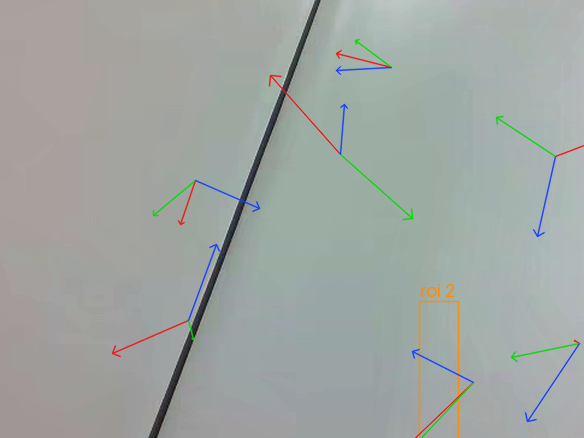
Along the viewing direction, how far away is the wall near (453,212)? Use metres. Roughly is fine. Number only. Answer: 0.40
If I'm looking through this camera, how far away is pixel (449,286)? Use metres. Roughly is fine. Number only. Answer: 0.38
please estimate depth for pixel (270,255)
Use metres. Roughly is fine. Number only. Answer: 0.39
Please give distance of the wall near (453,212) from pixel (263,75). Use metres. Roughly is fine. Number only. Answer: 0.14
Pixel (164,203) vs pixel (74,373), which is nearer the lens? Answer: pixel (74,373)
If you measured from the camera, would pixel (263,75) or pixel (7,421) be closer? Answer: pixel (7,421)
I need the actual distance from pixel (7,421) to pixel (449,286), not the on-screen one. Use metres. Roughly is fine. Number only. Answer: 0.22
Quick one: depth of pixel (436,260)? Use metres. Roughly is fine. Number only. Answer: 0.39
